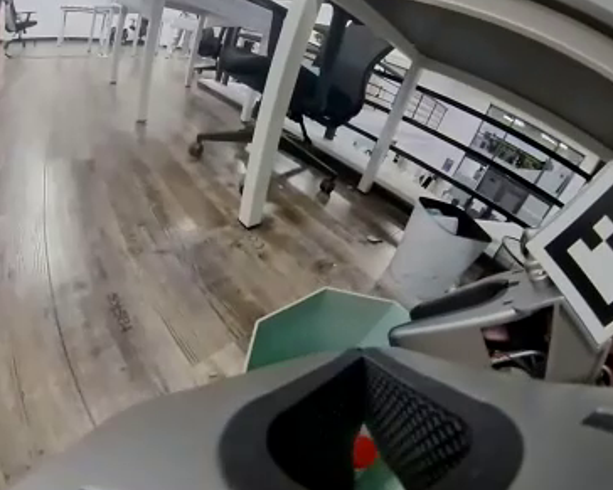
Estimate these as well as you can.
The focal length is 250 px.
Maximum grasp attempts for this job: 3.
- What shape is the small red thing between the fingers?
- The part that shows looks round.
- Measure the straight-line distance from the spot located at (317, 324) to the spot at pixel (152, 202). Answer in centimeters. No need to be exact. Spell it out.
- Sixty-eight centimetres.
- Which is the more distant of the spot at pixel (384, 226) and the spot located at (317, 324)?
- The spot at pixel (384, 226).
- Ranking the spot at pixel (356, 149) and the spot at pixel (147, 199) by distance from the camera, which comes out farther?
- The spot at pixel (356, 149).
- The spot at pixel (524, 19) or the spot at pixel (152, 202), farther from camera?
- The spot at pixel (152, 202).
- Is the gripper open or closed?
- The gripper looks nearly closed, with its fingers meeting at the far end around a gap.
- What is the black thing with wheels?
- An office chair.
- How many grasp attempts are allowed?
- Up to 3 grasp attempts are allowed.
